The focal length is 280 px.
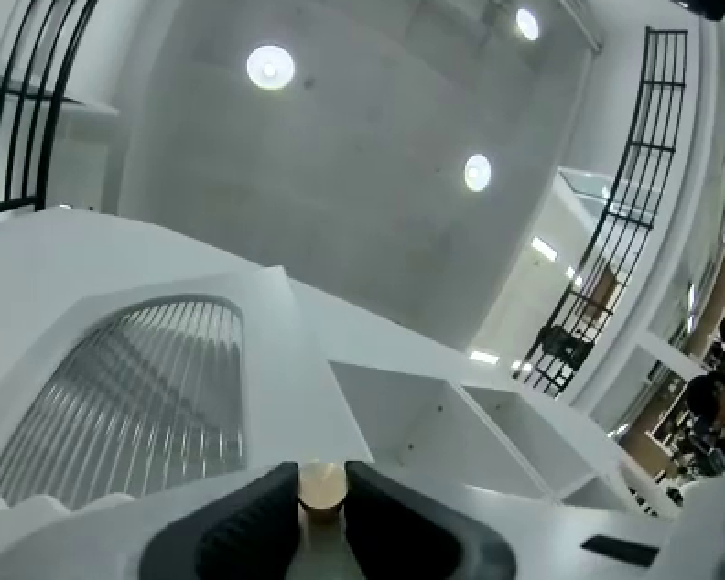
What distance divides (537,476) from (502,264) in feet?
18.81

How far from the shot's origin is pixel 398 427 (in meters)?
0.58

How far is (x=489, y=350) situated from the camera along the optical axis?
631.5 centimetres

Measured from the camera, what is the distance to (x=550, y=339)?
4.08m

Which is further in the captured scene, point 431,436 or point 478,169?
point 478,169

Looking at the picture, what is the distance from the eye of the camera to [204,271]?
4.061 ft

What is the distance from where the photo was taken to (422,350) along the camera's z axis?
1479 mm

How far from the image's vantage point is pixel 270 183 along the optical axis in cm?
413.0

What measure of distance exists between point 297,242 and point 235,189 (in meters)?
1.35

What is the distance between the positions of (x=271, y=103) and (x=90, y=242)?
3.62 meters

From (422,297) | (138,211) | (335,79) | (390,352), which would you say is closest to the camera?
(390,352)

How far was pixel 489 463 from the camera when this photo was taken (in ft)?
1.41

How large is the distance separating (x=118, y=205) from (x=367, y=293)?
4252mm

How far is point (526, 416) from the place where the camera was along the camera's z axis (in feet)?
2.15

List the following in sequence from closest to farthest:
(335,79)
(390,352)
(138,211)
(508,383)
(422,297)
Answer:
(390,352) → (508,383) → (138,211) → (335,79) → (422,297)

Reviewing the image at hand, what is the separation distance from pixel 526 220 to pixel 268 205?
4.84m

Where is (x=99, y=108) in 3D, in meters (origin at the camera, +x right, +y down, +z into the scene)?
(-2.706, -2.126, 1.967)

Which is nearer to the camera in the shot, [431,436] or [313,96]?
[431,436]

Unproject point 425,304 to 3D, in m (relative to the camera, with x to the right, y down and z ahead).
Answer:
(1.290, 0.284, 5.641)

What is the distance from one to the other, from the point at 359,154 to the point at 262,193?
64.92 inches

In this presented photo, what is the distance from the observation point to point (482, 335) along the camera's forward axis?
236.45 inches

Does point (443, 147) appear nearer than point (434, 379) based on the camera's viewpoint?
No

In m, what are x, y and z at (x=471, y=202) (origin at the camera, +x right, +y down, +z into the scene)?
(1.993, -1.619, 4.964)
